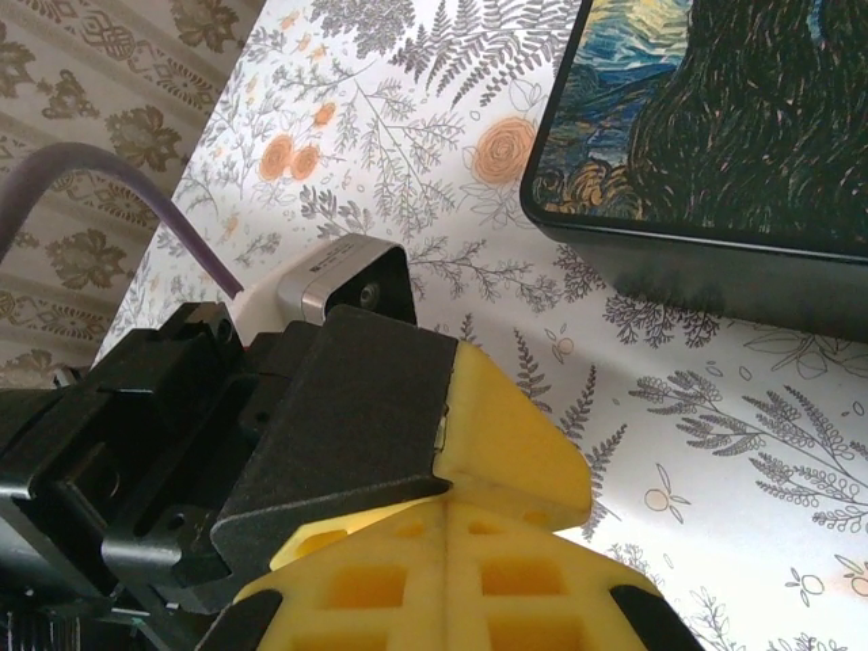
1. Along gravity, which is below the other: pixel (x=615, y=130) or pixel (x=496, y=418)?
pixel (x=615, y=130)
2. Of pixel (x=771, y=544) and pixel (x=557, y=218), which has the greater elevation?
pixel (x=557, y=218)
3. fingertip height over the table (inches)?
6 inches
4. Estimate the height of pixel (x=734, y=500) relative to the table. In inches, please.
0 inches
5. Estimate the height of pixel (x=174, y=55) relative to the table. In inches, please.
1 inch
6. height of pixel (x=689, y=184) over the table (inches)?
3 inches
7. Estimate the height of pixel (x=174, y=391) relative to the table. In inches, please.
7 inches
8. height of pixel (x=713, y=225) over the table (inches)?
3 inches
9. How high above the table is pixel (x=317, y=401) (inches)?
6 inches
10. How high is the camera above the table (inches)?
9 inches
